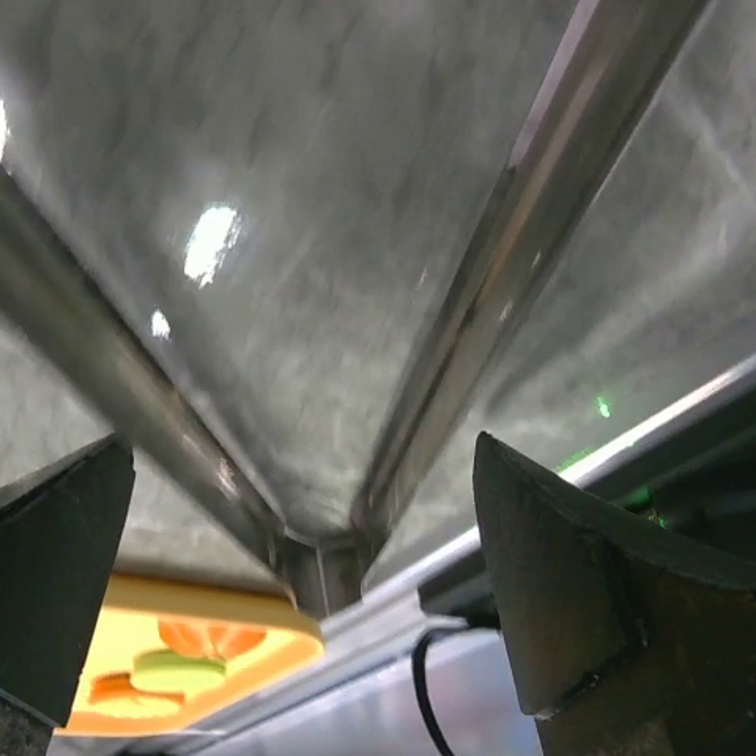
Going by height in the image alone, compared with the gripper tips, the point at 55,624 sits lower.
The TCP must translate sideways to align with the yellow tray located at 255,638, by 0.8 in left.
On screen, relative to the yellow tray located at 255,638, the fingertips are higher.
